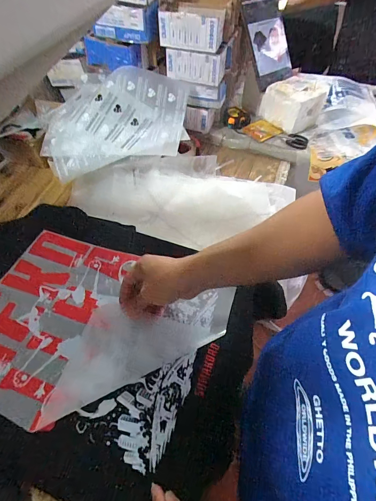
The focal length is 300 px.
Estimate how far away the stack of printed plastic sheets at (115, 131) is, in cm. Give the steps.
Endpoints: (44, 137), (187, 101)
True size ≈ 39.9 cm
Size in the image = √((187 − 44)² + (137 − 101)²) = 147 px
Distance from the camera = focal length × true size / size in the image = 300 × 39.9 / 147 = 81.4 cm
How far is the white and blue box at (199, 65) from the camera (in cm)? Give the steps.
Endpoints: (166, 67), (225, 68)
True size ≈ 16.3 cm
Size in the image = √((225 − 166)² + (68 − 67)²) = 59 px
Distance from the camera = focal length × true size / size in the image = 300 × 16.3 / 59 = 82.9 cm
